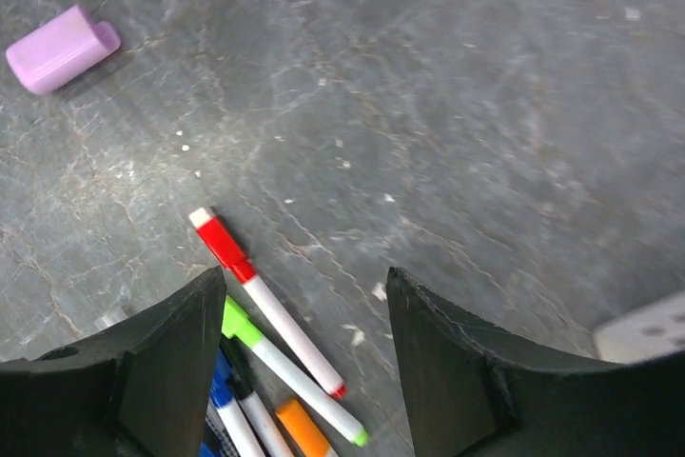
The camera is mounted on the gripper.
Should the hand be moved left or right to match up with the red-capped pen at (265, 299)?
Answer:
left
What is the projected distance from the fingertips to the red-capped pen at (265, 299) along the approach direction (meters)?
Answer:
0.015
